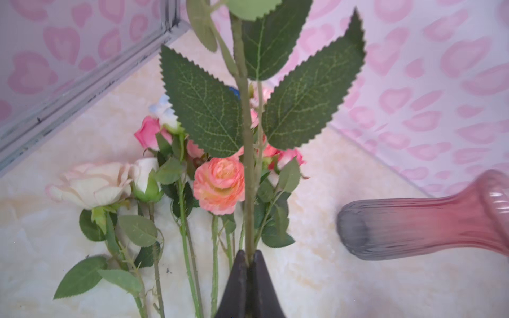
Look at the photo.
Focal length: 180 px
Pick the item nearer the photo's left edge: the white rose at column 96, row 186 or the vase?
The white rose
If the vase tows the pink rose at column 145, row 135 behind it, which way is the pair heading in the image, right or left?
Right
